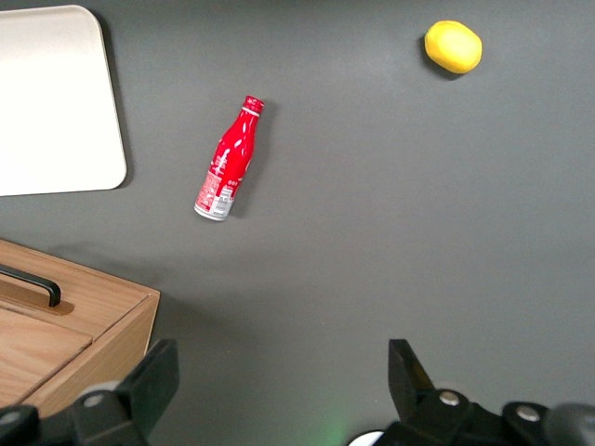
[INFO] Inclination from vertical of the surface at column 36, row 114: 89°
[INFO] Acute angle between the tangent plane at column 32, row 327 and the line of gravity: 2°
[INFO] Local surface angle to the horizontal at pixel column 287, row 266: 0°
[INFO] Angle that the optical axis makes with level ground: 76°
